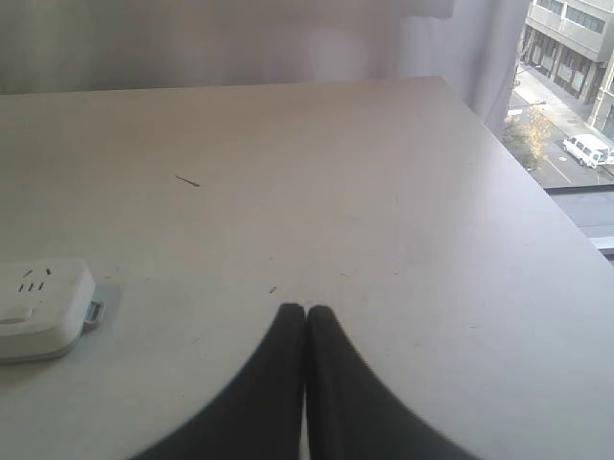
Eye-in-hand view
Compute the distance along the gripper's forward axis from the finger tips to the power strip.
6.3 inches

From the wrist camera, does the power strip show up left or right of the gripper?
left

